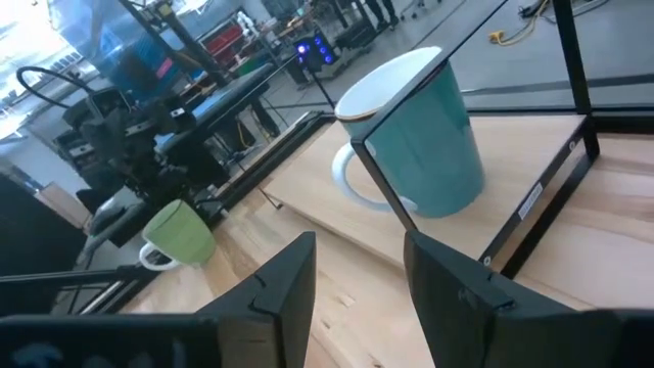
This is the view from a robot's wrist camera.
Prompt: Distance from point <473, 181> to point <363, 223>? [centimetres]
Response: 11.7 centimetres

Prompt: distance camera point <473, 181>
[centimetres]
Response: 27.9 centimetres

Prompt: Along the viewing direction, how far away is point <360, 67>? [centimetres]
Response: 419.1 centimetres

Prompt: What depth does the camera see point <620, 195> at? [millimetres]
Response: 263 millimetres

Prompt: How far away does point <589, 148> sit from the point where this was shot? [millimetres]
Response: 300 millimetres

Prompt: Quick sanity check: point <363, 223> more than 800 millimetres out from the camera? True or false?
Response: False

